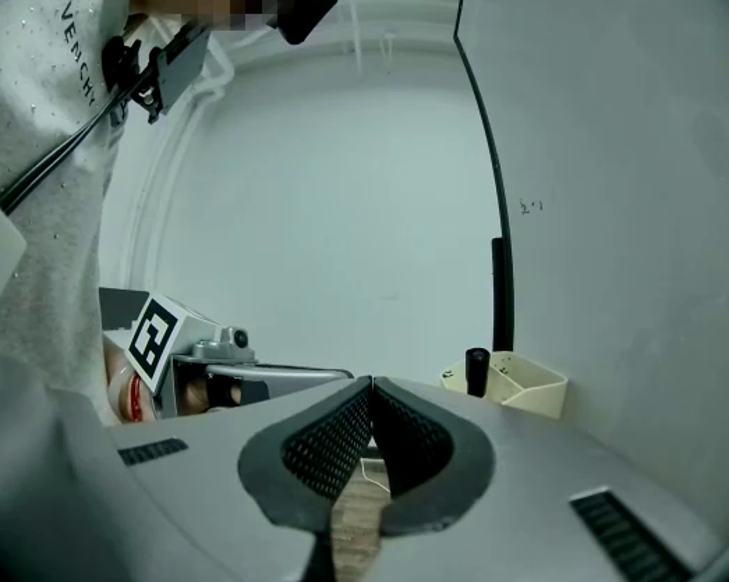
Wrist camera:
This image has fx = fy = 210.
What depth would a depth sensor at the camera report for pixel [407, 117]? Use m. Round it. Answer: 1.3 m
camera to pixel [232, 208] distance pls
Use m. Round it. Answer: 1.4 m
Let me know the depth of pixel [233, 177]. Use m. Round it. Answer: 1.5 m
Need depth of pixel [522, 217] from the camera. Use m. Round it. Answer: 0.2 m
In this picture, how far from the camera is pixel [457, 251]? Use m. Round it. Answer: 1.3 m
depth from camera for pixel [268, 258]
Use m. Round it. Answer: 1.4 m
